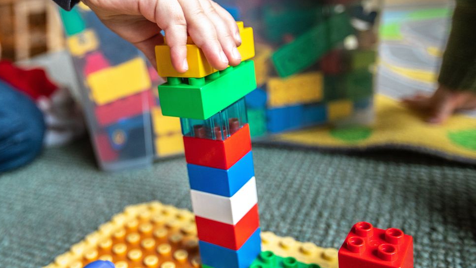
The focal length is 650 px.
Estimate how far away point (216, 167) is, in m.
0.422
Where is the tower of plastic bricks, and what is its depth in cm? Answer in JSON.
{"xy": [217, 153], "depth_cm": 41.7}
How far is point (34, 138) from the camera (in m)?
0.748
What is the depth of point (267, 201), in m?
0.572
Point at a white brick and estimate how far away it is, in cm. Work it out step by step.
Position in the image: (225, 204)
Edge pixels: (192, 209), (257, 198)
Size in the image = √((257 − 192)² + (209 − 198)²) = 66 px
Actual size ≈ 4.4 cm
Distance = focal length × actual size / size in the image = 650 × 4.4 / 66 = 43.3 cm
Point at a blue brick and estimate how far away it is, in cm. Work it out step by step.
Position in the image: (221, 177)
Edge pixels: (190, 183), (253, 171)
Size in the image = √((253 − 190)² + (183 − 171)²) = 64 px
Actual size ≈ 4.2 cm
Distance = focal length × actual size / size in the image = 650 × 4.2 / 64 = 42.7 cm
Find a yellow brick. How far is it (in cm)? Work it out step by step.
Position in the image: (199, 56)
Edge pixels: (157, 68), (252, 43)
Size in the image = √((252 − 157)² + (68 − 43)²) = 98 px
Actual size ≈ 6.1 cm
Distance = focal length × actual size / size in the image = 650 × 6.1 / 98 = 40.5 cm
